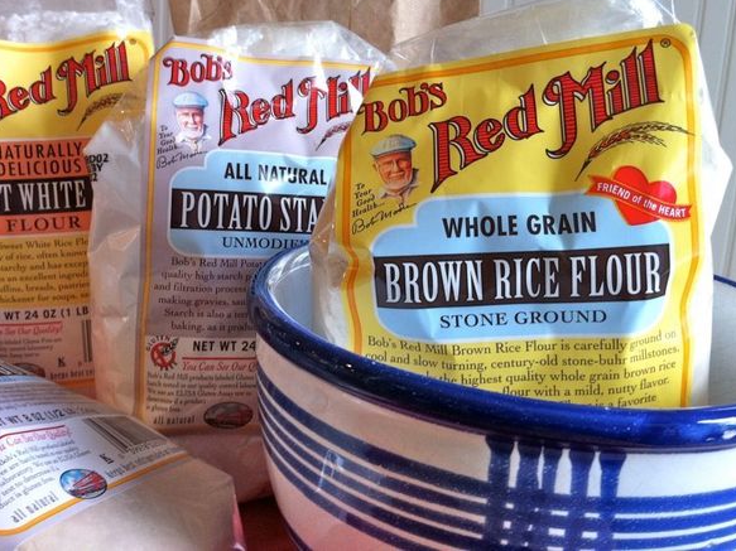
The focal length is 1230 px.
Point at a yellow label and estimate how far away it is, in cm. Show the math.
Pixel: (532, 218)
Edge pixels: (350, 324), (694, 124)
Span in the image = √((694 − 350)² + (324 − 124)²) = 398 px
Physical span ≈ 15.3 cm
Depth = focal length × physical span / span in the image = 1230 × 15.3 / 398 = 47.3 cm
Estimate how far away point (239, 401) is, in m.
0.579
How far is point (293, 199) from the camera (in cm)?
57.3
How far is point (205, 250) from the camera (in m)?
0.564
